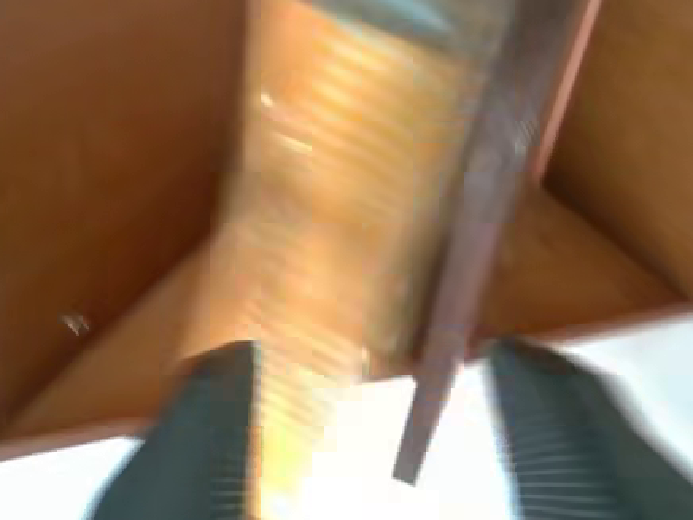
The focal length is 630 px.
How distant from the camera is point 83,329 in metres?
0.22

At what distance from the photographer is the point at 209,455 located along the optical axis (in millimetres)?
71

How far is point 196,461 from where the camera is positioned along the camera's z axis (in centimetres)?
7.0

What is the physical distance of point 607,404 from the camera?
78 mm

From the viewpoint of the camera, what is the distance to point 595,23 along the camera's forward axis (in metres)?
0.32
